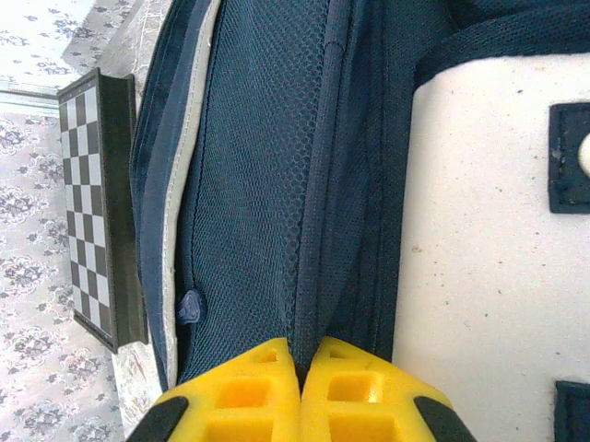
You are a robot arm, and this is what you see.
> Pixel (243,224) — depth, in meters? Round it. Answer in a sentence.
Along the camera's viewing axis, pixel (243,224) is 0.11 m out.
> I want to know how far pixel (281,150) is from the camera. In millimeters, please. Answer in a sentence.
Seen from the camera, pixel (281,150) lies at a depth of 92 mm.
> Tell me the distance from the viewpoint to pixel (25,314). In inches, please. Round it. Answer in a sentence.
From the viewpoint of this photo, pixel (25,314) is 22 in away.
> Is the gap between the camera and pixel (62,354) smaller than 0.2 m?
No.
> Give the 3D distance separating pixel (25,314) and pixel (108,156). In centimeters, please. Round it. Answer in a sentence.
A straight line from pixel (25,314) to pixel (108,156) would be 32 cm long.
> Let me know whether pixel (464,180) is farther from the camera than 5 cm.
Yes.
